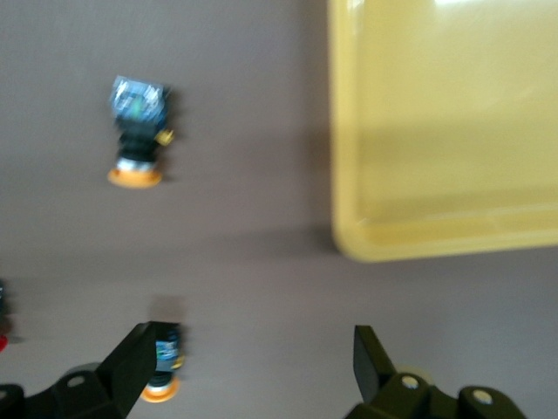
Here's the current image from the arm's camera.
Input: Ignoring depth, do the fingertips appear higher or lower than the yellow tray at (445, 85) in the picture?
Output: The fingertips are lower in the picture.
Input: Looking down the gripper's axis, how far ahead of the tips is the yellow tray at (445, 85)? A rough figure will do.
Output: The remaining forward travel before the fingers are even with the yellow tray is 127 mm.
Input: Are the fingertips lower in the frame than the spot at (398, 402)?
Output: No.
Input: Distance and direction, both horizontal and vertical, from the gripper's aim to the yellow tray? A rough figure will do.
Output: For a straight-on approach to the yellow tray, shift the end effector 146 mm right and 149 mm up.
